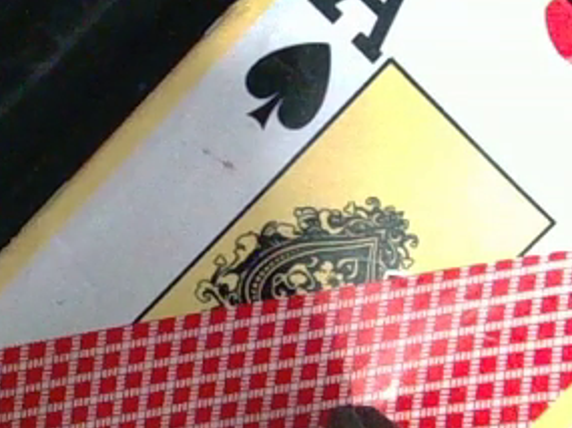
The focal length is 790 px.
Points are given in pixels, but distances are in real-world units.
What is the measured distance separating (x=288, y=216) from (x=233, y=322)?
0.045ft

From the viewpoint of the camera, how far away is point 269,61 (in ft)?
0.299

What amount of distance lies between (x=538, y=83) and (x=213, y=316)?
4.6 cm

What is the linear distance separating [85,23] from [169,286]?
0.110 ft

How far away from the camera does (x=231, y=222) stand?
9.2 centimetres

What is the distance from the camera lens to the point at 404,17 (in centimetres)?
9.3

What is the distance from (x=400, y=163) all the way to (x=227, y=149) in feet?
0.065

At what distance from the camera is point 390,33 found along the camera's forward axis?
0.093m

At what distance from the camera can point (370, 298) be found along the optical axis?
0.308 ft

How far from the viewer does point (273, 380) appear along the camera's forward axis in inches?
3.65

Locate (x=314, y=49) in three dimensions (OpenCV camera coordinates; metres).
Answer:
(0.003, -0.019, 0.092)

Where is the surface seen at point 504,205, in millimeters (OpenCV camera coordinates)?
(24, -1, 95)

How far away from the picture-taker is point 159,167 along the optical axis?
90 mm

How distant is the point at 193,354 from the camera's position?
9.2 centimetres

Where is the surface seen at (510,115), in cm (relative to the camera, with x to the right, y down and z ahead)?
(2.5, -1.1, 9.5)

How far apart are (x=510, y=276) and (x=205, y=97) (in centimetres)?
4.0

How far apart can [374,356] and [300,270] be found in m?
0.013

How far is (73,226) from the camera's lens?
0.089 metres
